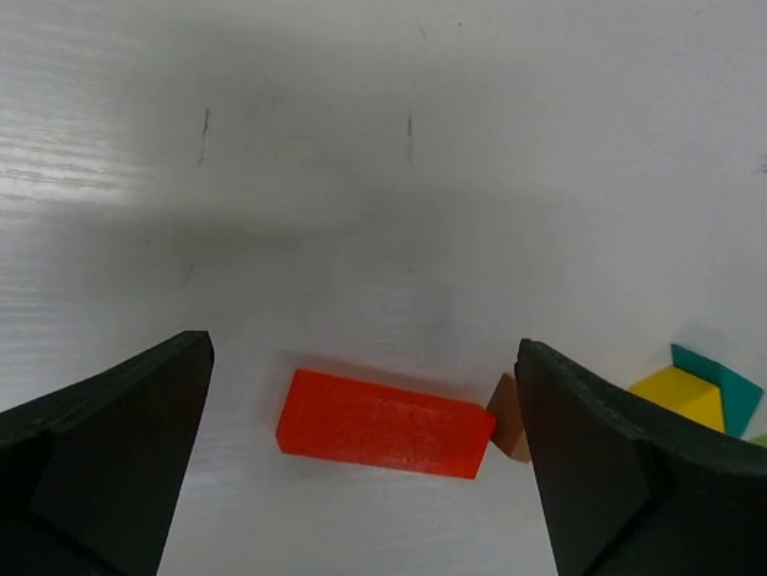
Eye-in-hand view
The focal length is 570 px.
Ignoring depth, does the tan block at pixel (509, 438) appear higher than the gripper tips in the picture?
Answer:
no
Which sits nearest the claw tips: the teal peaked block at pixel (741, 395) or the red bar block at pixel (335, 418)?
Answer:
red bar block
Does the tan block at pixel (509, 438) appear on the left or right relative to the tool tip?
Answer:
right
